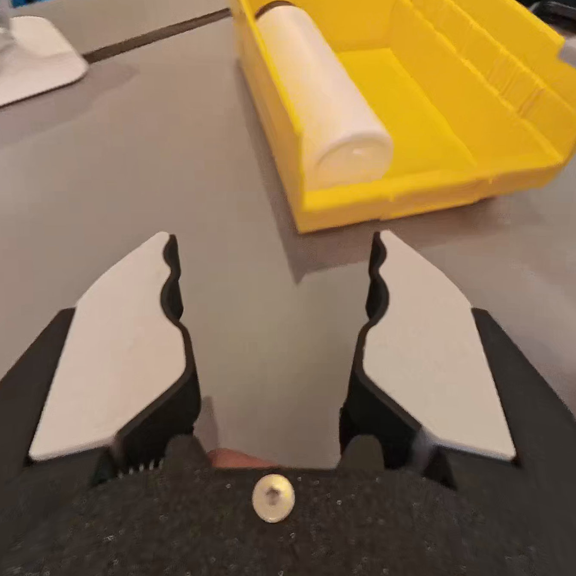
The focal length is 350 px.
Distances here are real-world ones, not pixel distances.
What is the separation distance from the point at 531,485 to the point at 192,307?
206 millimetres

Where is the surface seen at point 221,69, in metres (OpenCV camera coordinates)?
(-0.076, -0.250, 0.367)

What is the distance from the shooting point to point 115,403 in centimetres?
6.7

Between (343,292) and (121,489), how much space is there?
0.208m

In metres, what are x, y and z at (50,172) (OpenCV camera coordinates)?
(-0.204, -0.100, 0.282)

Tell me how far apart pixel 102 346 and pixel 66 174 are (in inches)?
10.94

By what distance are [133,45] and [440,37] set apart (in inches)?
13.47

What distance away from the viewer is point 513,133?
279 millimetres

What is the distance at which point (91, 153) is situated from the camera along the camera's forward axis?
296mm

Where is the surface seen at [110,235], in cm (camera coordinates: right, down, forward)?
(-13.7, -4.2, 25.7)

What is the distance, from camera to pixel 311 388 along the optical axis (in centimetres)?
21.7

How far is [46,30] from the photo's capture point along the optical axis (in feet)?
1.237

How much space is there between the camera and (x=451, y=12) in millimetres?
312

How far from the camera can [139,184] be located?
283 millimetres

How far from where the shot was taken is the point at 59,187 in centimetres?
27.5

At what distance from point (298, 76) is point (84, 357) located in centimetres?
26.3

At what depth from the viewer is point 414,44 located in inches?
14.32
